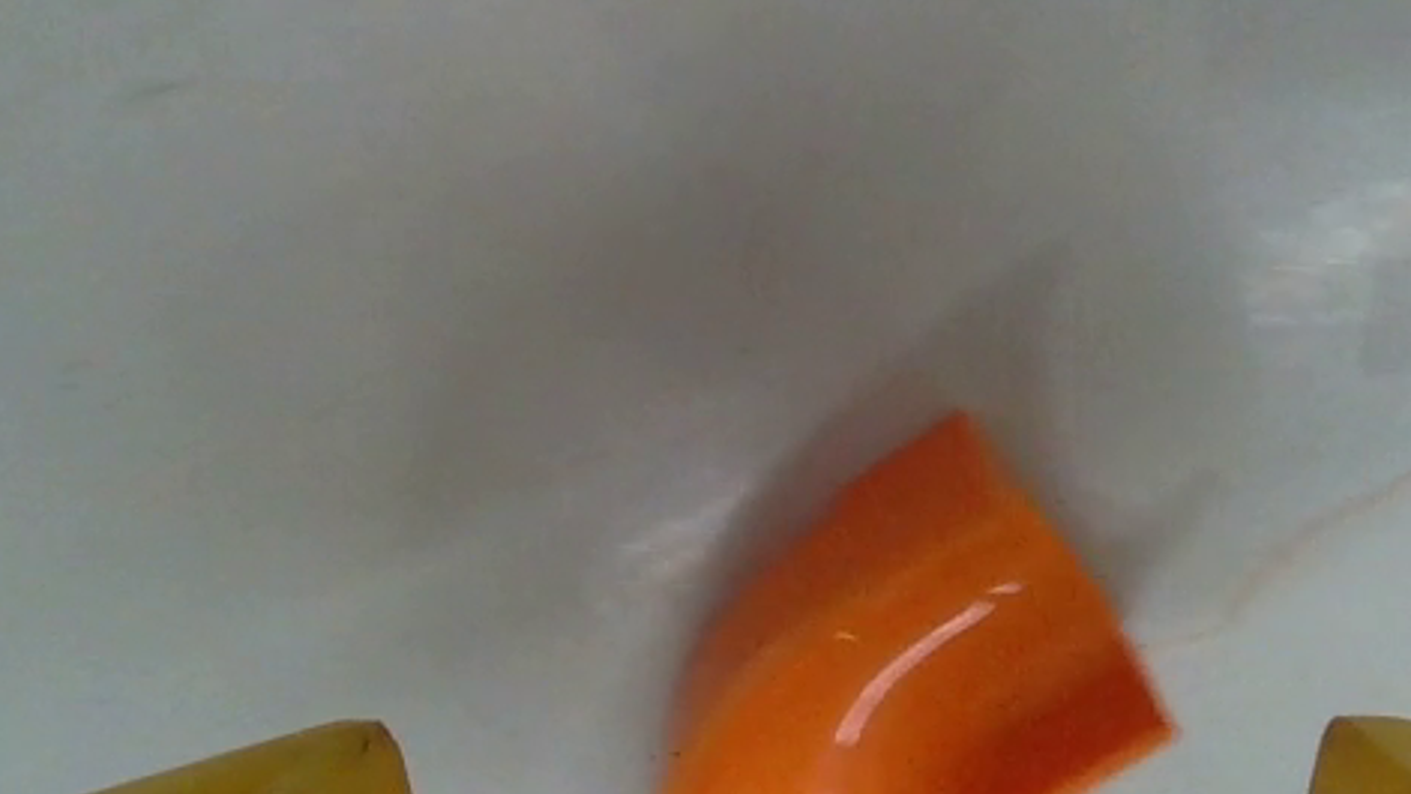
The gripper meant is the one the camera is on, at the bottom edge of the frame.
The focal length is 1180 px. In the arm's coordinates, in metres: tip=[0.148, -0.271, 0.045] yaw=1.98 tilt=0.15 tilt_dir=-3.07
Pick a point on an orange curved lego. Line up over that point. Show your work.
Orange curved lego: pixel (927, 675)
Going straight down, the gripper lands at: (848, 681)
Error right in the image ≈ 0.008 m
Error up in the image ≈ -0.001 m
Image right, in the arm's axes = (cos(yaw), sin(yaw)) = (cos(1.98), sin(1.98)) = (-0.398, 0.917)
Image up, in the arm's axes = (-sin(yaw), cos(yaw)) = (-0.917, -0.398)
Move = error right × image right + error up × image up = 0.008 × (-0.398, 0.917) + (-0.001) × (-0.917, -0.398) = (-0.002, 0.008) m
Target = tip + move = (0.148, -0.271) + (-0.002, 0.008) = (0.146, -0.263) m
Distance to move = √((-0.002)² + 0.008²) = 0.008 m
Already lined up (within 0.02 m)? 0.008 < 0.02, so yes
